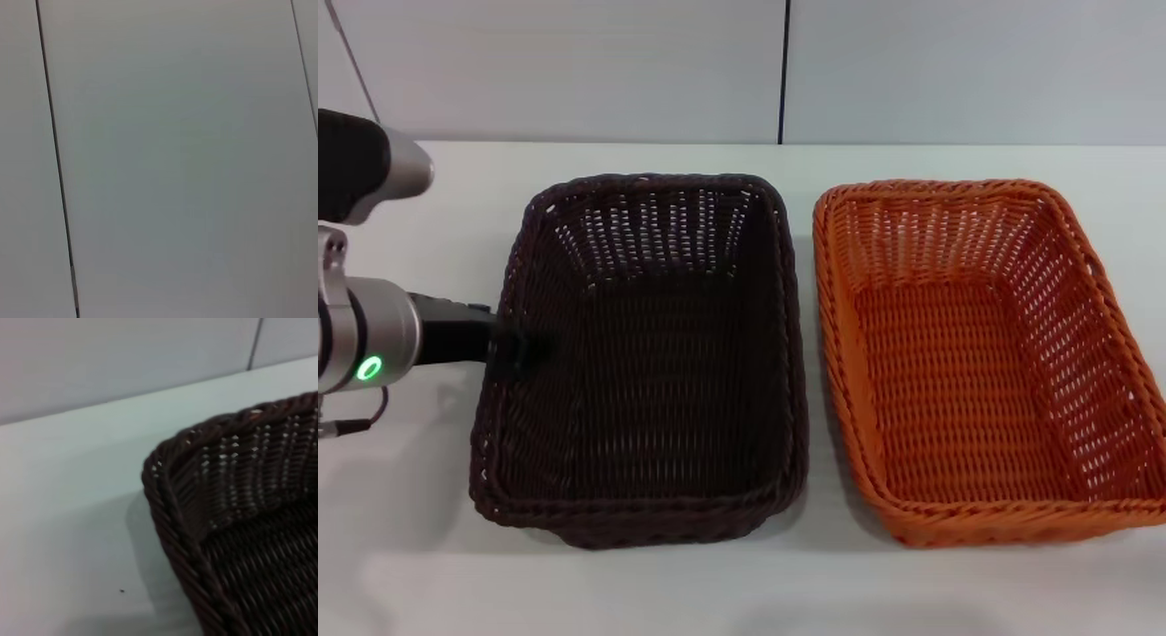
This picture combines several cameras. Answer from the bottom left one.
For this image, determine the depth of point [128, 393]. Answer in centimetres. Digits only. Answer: 46.2
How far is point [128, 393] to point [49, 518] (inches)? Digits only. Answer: 6.9
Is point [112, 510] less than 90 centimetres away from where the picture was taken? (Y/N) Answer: Y.
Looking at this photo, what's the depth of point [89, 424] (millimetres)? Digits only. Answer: 445
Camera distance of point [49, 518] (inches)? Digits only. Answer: 14.6
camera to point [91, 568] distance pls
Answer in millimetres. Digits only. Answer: 343
